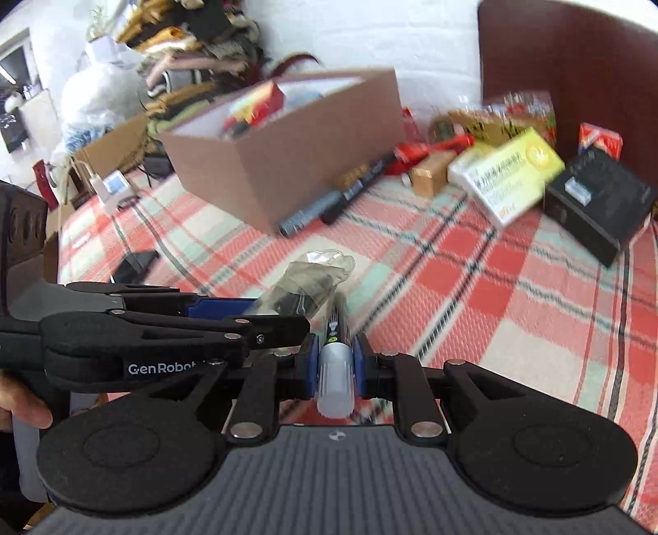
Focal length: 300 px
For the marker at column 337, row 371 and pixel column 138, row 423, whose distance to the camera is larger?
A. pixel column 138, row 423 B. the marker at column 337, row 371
B
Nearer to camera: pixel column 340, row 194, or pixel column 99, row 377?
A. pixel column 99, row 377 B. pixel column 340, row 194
A
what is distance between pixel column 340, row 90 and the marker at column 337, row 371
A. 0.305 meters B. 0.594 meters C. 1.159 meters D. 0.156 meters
A
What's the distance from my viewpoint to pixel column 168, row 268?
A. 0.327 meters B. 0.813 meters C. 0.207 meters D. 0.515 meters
A
